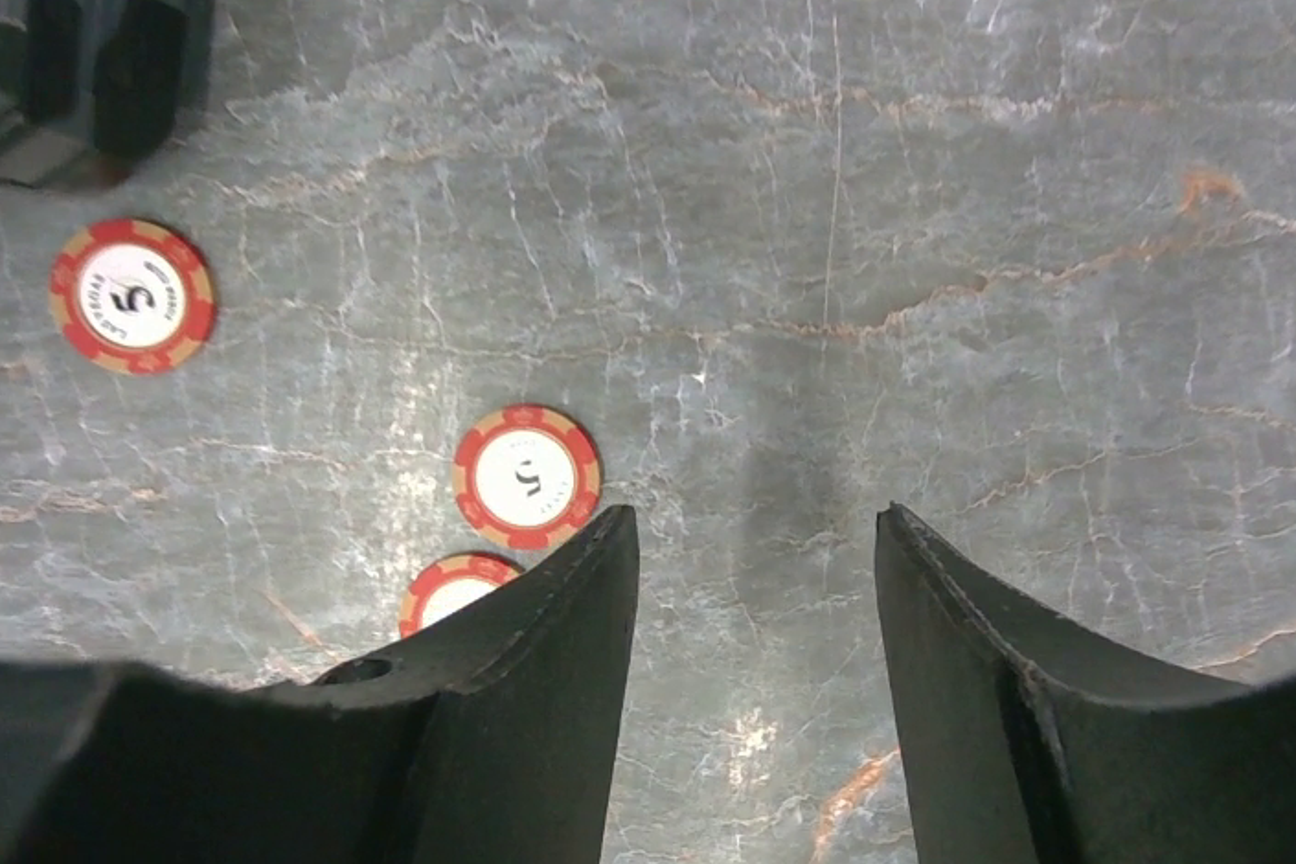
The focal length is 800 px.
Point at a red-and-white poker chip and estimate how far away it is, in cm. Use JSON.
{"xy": [462, 576], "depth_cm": 21.8}
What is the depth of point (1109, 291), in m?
0.225
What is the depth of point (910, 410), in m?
0.225
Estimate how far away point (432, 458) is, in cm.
21.7
